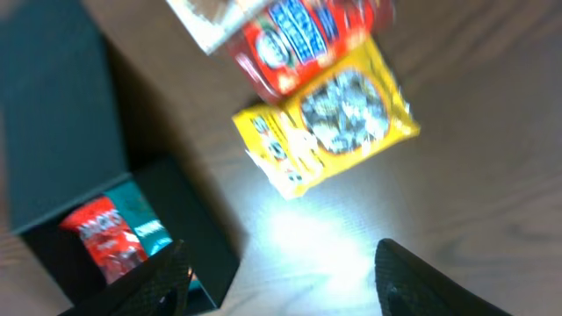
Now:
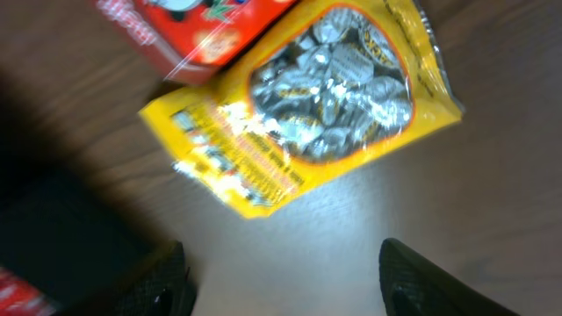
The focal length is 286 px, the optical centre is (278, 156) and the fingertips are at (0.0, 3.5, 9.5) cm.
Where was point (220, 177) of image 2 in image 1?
[274, 163]
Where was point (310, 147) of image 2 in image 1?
[331, 143]
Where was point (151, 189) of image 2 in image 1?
[226, 173]
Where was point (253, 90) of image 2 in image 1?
[303, 109]
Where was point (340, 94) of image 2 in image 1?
[349, 113]
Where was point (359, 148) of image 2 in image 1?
[360, 146]
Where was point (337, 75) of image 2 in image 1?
[347, 103]
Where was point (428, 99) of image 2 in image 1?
[398, 119]
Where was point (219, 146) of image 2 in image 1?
[278, 141]
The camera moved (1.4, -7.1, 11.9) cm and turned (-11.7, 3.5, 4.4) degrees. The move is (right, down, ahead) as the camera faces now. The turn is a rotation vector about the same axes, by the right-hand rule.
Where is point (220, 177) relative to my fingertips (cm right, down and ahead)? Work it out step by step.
In image 1: (274, 163)
Lens distortion: small
Without the rotation = (274, 163) rotated by (11.7, -3.5, -4.4) degrees = (255, 105)
Disparity in y = 105 − 177 = -72 px
Pixels from centre = 105 − 156 = -51 px
Depth = (focal length × move down − pixels from centre × move ahead) ÷ disparity = (286 × (-7.1) − (-51) × 11.9) ÷ (-72) = (-2030.6 − (-606.9)) ÷ (-72) = -1423.7 ÷ (-72) = 19.8 cm
Right of the camera = (x − centre x) × depth ÷ focal length = (220 − 278) × 19.8 ÷ 286 = -4.0 cm
Down from the camera = (y − centre y) × depth ÷ focal length = (177 − 156) × 19.8 ÷ 286 = 1.5 cm
Offset = (right, down, depth) − fingertips = (-4.0, 1.5, 19.8) − (0.0, 3.5, 9.5) = (-4.0, -2.0, 10.3) cm
If I closed now, would that point be between the fingertips? no
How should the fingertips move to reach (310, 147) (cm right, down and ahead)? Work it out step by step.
In image 1: (331, 143)
Lens distortion: small
Without the rotation = (331, 143) rotated by (11.7, -3.5, -4.4) degrees = (311, 80)
Disparity in y = 80 − 147 = -67 px
Pixels from centre = 80 − 156 = -76 px
Depth = (focal length × move down − pixels from centre × move ahead) ÷ disparity = (286 × (-7.1) − (-76) × 11.9) ÷ (-67) = (-2030.6 − (-904.4)) ÷ (-67) = -1126.2 ÷ (-67) = 16.8 cm
Right of the camera = (x − centre x) × depth ÷ focal length = (310 − 278) × 16.8 ÷ 286 = 1.9 cm
Down from the camera = (y − centre y) × depth ÷ focal length = (147 − 156) × 16.8 ÷ 286 = -0.5 cm
Offset = (right, down, depth) − fingertips = (1.9, -0.5, 16.8) − (0.0, 3.5, 9.5) = (1.9, -4.0, 7.3) cm
If I closed now, would that point be between the fingertips? no
